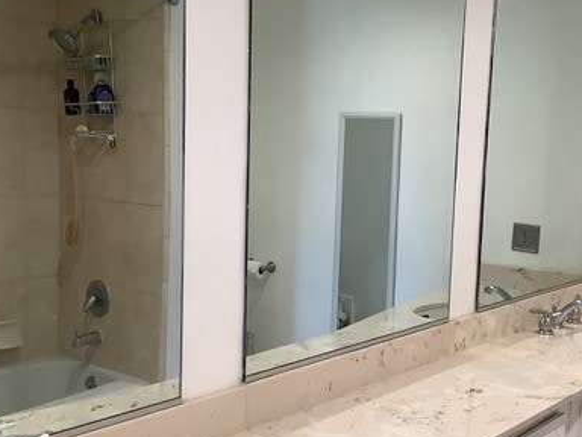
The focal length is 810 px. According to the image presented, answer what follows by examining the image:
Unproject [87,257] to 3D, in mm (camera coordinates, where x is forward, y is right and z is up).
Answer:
(2091, -515, -99)

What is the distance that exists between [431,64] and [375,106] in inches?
9.4

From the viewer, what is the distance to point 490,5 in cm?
262

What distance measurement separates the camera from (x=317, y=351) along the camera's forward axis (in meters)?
2.12

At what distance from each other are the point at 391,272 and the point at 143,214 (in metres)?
1.04

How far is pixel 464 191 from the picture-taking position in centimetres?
262

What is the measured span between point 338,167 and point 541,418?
1.10 metres

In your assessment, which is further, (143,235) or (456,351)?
(456,351)

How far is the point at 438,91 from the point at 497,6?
13.2 inches

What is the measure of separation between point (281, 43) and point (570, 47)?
56.7 inches

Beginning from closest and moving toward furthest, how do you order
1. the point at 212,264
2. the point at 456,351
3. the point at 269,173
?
the point at 212,264 < the point at 269,173 < the point at 456,351

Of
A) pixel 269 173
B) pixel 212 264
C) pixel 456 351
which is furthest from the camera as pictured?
pixel 456 351

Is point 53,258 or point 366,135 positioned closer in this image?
point 53,258

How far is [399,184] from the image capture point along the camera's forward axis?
9.36 feet

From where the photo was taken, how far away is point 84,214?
6.95 ft

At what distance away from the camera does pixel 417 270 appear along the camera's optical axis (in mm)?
2694

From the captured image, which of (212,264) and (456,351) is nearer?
(212,264)

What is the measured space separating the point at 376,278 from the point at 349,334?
0.44 metres

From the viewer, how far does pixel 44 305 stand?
2035 millimetres

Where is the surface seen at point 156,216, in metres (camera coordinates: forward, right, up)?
(1.90, -0.31, 0.00)

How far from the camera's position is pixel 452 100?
262cm

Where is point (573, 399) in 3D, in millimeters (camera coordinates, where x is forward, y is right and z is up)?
(2200, 789, -506)

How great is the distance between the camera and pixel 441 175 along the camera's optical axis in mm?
2670
